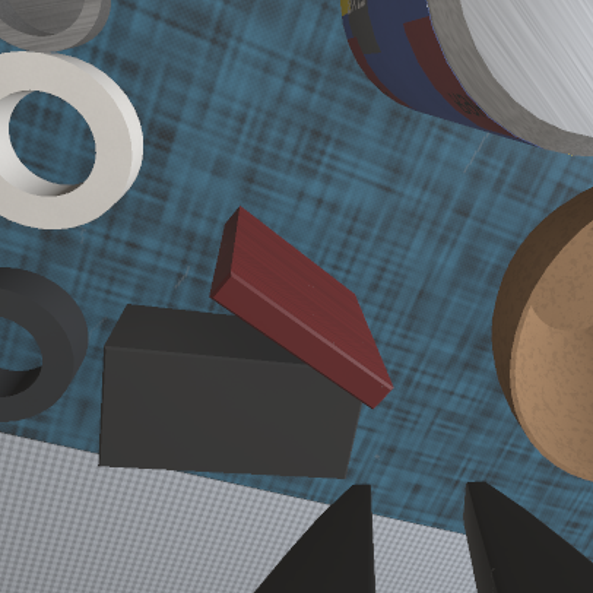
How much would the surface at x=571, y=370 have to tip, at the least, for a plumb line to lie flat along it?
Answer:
43 degrees
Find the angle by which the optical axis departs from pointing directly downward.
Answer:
22 degrees
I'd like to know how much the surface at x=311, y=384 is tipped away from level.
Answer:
0 degrees
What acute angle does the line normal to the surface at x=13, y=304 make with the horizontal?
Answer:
90 degrees
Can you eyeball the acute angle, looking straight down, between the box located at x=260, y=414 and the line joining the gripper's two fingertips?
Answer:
12 degrees
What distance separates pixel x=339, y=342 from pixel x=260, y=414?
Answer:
6 centimeters
